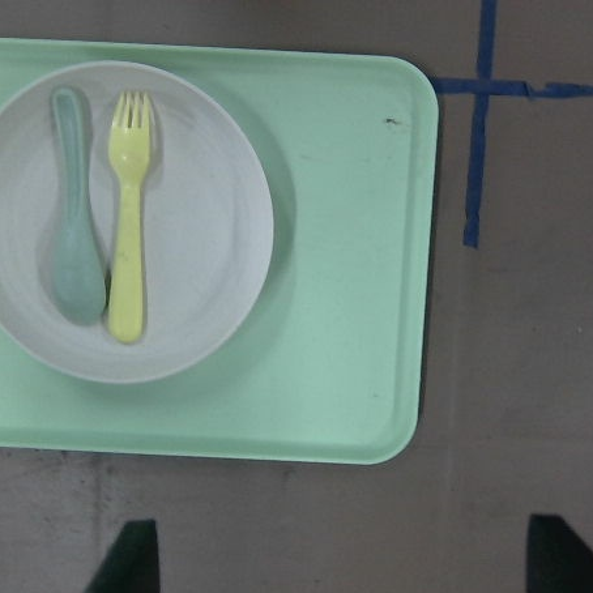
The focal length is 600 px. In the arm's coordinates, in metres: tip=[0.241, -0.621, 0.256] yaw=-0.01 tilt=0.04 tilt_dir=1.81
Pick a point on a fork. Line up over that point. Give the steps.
Fork: pixel (129, 140)
Going straight down, the gripper lands at: (317, 378)
Gap right in the image ≈ -0.117 m
Gap up in the image ≈ 0.158 m
Image right, in the arm's axes = (cos(yaw), sin(yaw)) = (cos(-0.01), sin(-0.01)) = (1.000, -0.010)
Image up, in the arm's axes = (-sin(yaw), cos(yaw)) = (0.010, 1.000)
Move = gap right * image right + gap up * image up = -0.117 * (1.000, -0.010) + 0.158 * (0.010, 1.000) = (-0.115, 0.159) m
New position = tip + move = (0.241, -0.621) + (-0.115, 0.159) = (0.126, -0.462) m
Length of the move = sqrt((-0.115)^2 + 0.159^2) = 0.196 m
Lined up to begin with (within 0.02 m)? 0.196 >= 0.02, so no
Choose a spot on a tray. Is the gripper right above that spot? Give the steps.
Tray: pixel (315, 379)
Going straight down, the gripper lands at: (317, 378)
Gap right in the image ≈ -0.002 m
Gap up in the image ≈ -0.001 m
Image right, in the arm's axes = (cos(yaw), sin(yaw)) = (cos(-0.01), sin(-0.01)) = (1.000, -0.010)
Image up, in the arm's axes = (-sin(yaw), cos(yaw)) = (0.010, 1.000)
Move = gap right * image right + gap up * image up = -0.002 * (1.000, -0.010) + (-0.001) * (0.010, 1.000) = (-0.002, -0.001) m
New position = tip + move = (0.241, -0.621) + (-0.002, -0.001) = (0.239, -0.622) m
Length of the move = sqrt((-0.002)^2 + (-0.001)^2) = 0.002 m
Lined up (within 0.02 m)? 0.002 < 0.02, so yes
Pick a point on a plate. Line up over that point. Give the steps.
Plate: pixel (208, 214)
Going straight down, the gripper lands at: (317, 378)
Gap right in the image ≈ -0.071 m
Gap up in the image ≈ 0.112 m
Image right, in the arm's axes = (cos(yaw), sin(yaw)) = (cos(-0.01), sin(-0.01)) = (1.000, -0.010)
Image up, in the arm's axes = (-sin(yaw), cos(yaw)) = (0.010, 1.000)
Move = gap right * image right + gap up * image up = -0.071 * (1.000, -0.010) + 0.112 * (0.010, 1.000) = (-0.070, 0.113) m
New position = tip + move = (0.241, -0.621) + (-0.070, 0.113) = (0.171, -0.508) m
Length of the move = sqrt((-0.070)^2 + 0.113^2) = 0.133 m
Lined up to begin with (within 0.02 m)? 0.133 >= 0.02, so no
